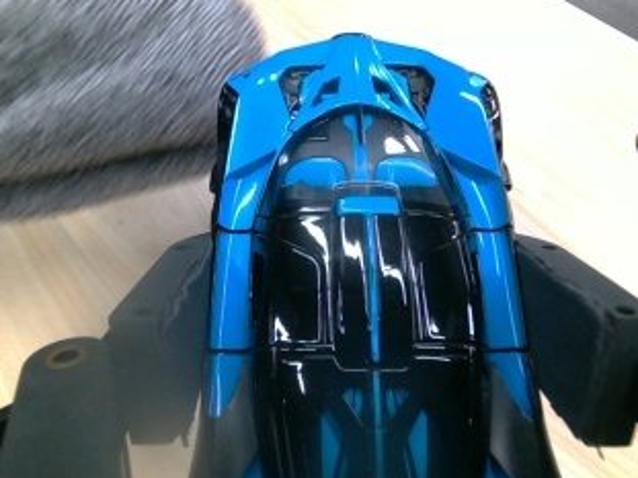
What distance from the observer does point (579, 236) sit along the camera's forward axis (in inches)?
9.32

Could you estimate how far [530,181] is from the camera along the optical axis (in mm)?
254

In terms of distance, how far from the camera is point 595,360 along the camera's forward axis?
0.07 m

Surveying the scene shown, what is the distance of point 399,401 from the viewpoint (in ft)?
0.24

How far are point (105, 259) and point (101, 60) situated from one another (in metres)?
0.11

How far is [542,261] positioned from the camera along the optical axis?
8.0 cm

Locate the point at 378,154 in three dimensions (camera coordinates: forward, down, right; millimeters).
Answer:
(86, -16, 11)

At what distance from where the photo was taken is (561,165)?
0.858ft

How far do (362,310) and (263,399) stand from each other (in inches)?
0.88

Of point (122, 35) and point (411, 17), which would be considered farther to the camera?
point (411, 17)

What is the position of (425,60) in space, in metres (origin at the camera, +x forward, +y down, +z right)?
(0.095, -0.038, 0.023)

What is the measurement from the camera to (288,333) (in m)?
0.08

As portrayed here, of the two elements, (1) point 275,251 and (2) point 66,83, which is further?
(2) point 66,83

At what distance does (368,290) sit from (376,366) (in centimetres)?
1.3

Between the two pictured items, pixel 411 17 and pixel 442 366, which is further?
pixel 411 17

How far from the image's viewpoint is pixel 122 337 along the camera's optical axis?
0.203ft

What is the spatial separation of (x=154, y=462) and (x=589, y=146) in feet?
0.94
